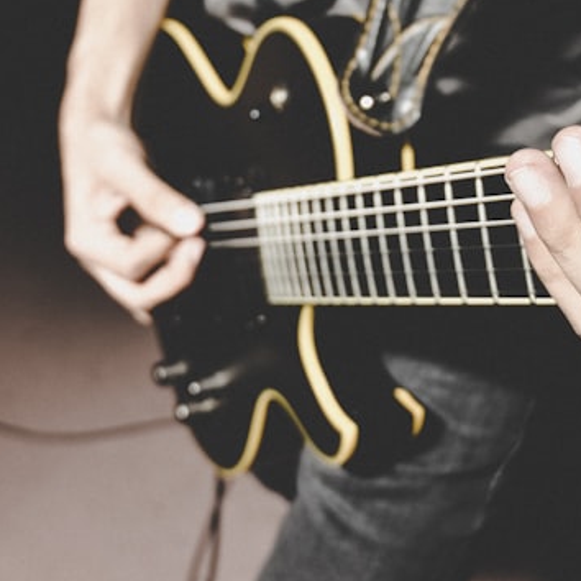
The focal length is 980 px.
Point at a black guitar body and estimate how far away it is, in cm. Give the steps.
Pixel: (228, 304)
Edges: (232, 35), (288, 491)
Size in the image = √((288 - 232)² + (491 - 35)²) = 459 px
True size ≈ 33.4 cm
Depth = focal length · true size / size in the image = 980 · 33.4 / 459 = 71.3 cm
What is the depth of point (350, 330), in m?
0.665
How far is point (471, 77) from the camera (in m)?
0.658
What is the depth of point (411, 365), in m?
0.673
